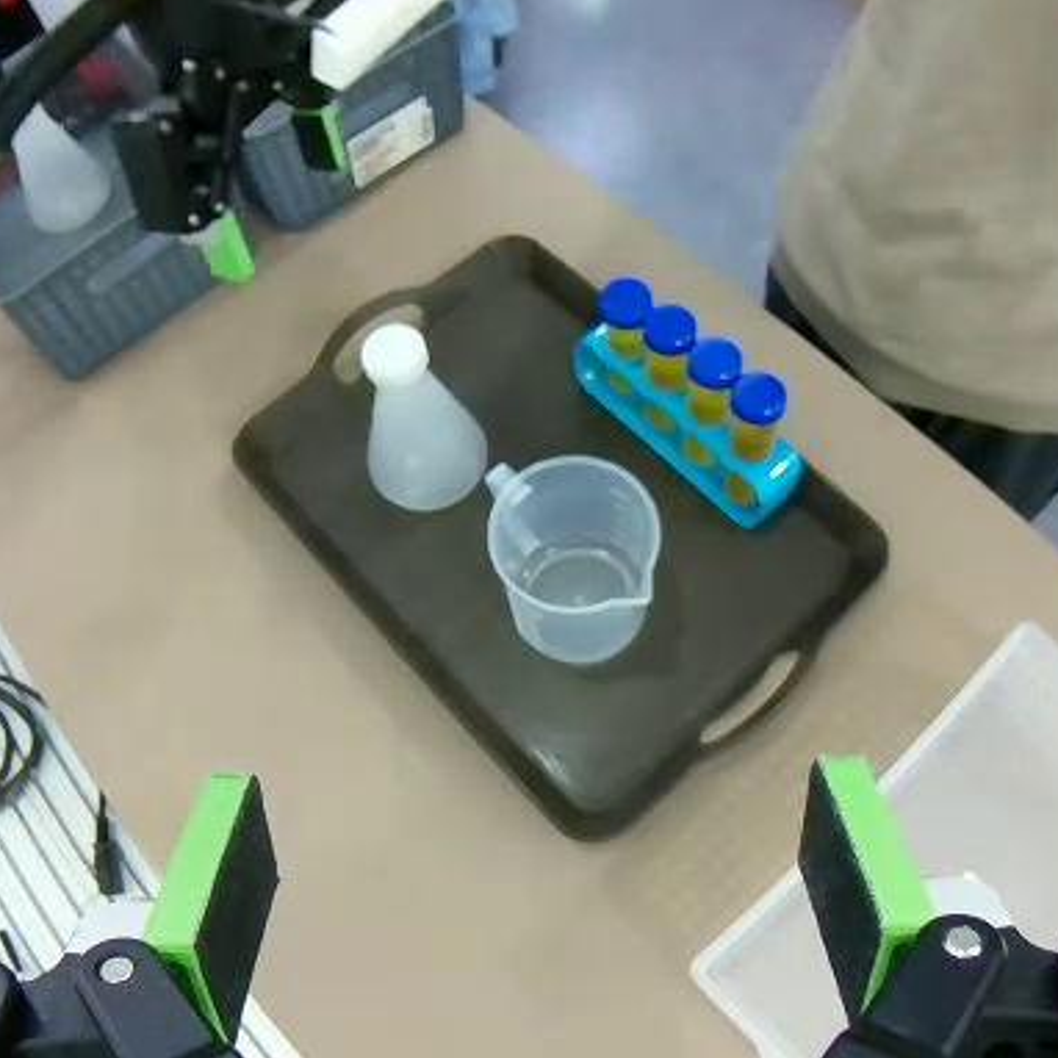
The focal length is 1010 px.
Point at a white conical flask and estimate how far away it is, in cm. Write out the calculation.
Location: (425, 444)
Opposite edges: (371, 421), (470, 413)
Span in pixels = √((470 − 371)² + (421 − 413)²) = 99 px
True span ≈ 6.7 cm
Distance from the camera = focal length × true span / span in pixels = 1010 × 6.7 / 99 = 68.4 cm
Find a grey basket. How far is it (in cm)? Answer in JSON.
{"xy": [414, 98], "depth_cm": 79.7}
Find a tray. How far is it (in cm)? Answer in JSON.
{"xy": [596, 740], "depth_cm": 61.6}
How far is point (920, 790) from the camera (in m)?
0.58
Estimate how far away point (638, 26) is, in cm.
231.2
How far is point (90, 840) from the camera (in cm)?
74.7
